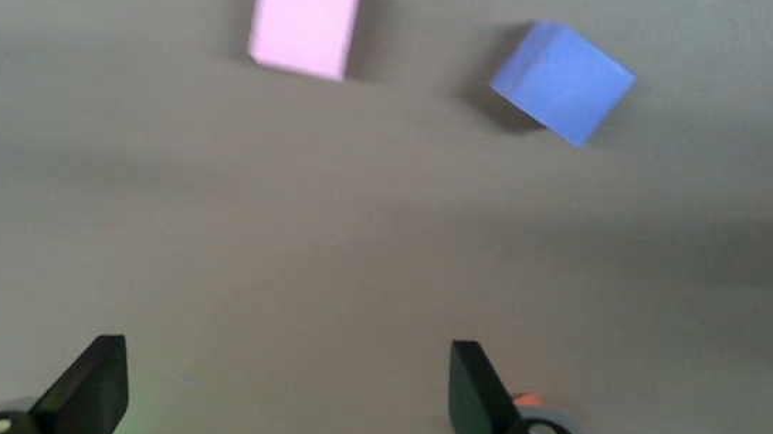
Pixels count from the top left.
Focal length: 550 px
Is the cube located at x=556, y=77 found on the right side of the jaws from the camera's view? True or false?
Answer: True
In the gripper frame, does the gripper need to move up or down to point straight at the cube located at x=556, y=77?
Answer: Up
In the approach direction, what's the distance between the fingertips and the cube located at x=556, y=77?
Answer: 7.9 inches
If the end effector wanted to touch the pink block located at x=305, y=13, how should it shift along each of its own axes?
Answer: Left 0.1 inches, then up 5.5 inches, then forward 7.9 inches
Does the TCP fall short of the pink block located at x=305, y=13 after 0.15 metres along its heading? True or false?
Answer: True
